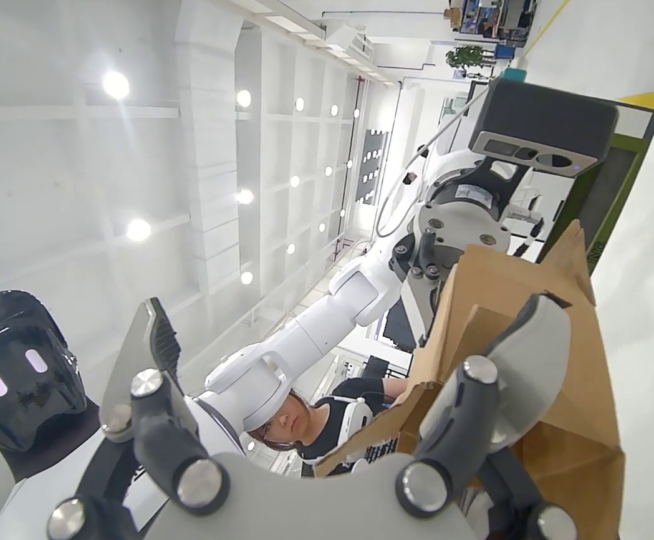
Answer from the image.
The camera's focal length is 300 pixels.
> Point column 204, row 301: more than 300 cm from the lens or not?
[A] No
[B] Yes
[B]
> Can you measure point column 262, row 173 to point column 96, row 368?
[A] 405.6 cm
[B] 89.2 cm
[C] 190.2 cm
[A]
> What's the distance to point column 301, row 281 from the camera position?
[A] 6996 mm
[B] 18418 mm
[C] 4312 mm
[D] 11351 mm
[A]
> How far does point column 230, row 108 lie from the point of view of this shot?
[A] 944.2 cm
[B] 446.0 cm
[B]
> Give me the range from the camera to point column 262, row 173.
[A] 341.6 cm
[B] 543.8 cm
[B]
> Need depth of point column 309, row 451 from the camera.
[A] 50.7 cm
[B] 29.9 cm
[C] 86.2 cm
[C]
